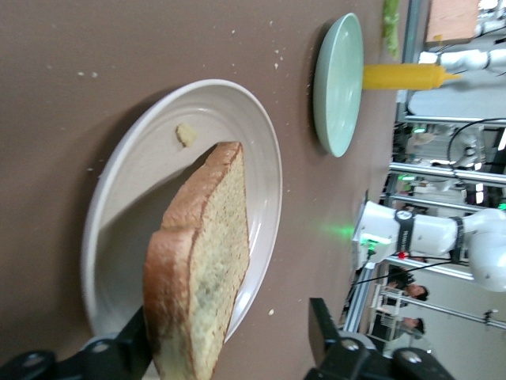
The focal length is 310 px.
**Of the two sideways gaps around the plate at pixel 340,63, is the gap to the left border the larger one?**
Yes.

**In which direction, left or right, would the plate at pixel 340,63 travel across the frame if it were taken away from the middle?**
Right.

